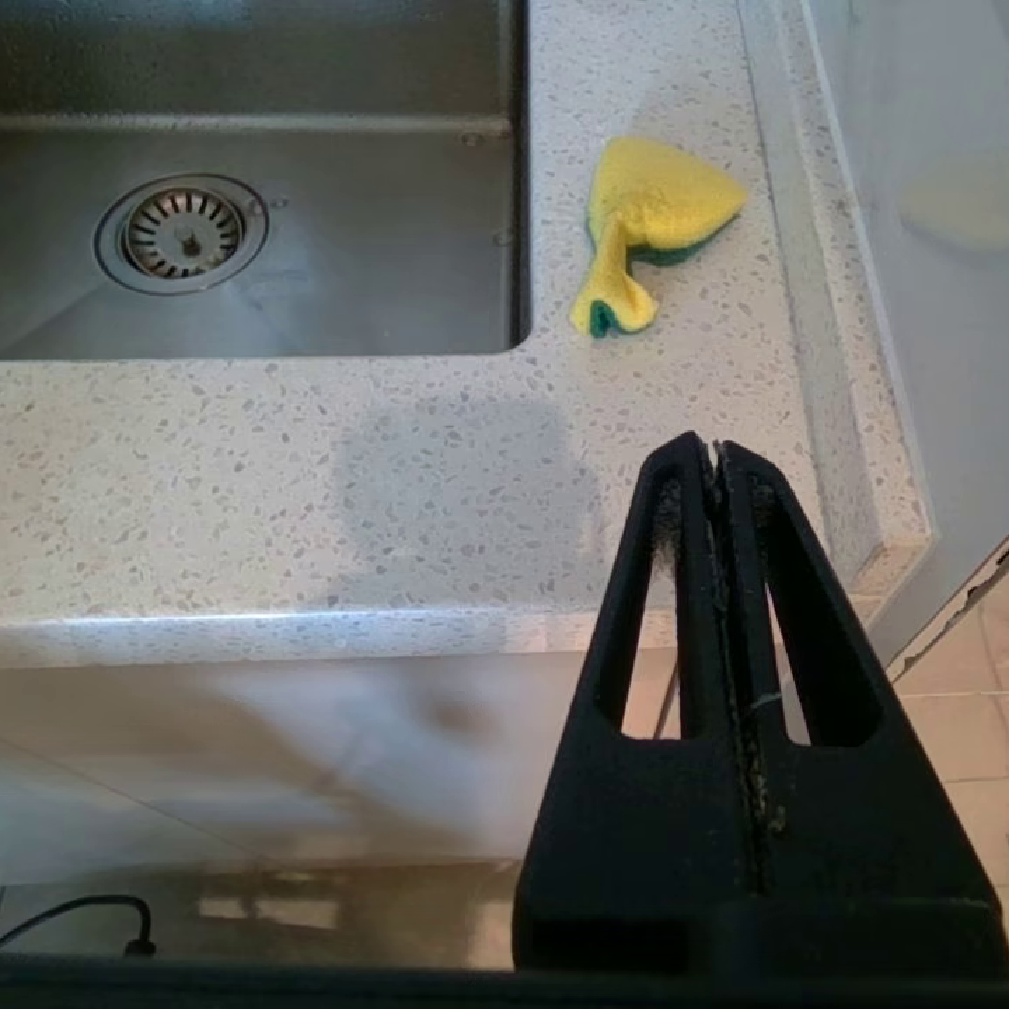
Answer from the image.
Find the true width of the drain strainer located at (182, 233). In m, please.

About 0.116 metres

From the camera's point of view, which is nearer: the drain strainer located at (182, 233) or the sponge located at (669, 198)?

The sponge

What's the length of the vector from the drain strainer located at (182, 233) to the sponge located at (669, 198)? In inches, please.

About 17.2 inches

